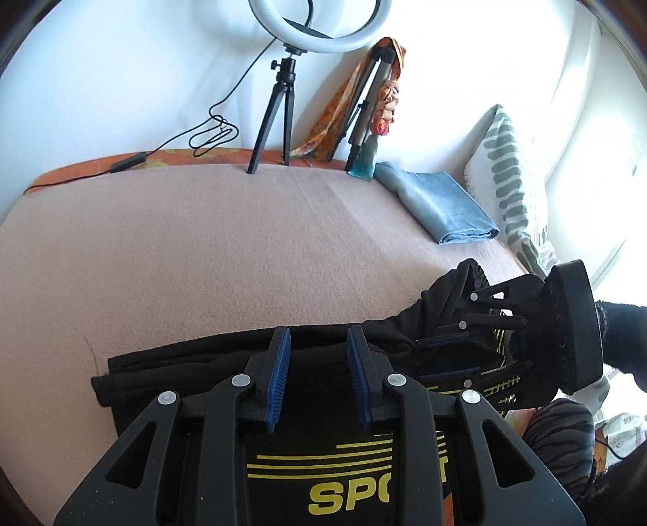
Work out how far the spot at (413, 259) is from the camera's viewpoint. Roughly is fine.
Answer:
35 centimetres from the camera.
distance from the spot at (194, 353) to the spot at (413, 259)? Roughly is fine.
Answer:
Looks like 31 centimetres.
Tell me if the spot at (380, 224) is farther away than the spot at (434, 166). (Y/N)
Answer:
N
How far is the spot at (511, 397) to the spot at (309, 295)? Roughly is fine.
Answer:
Looks like 22 centimetres.
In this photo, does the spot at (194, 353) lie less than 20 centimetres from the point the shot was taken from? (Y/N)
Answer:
Y
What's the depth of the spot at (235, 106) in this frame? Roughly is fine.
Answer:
39 centimetres.
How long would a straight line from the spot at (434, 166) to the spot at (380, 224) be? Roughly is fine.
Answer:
About 53 centimetres apart.
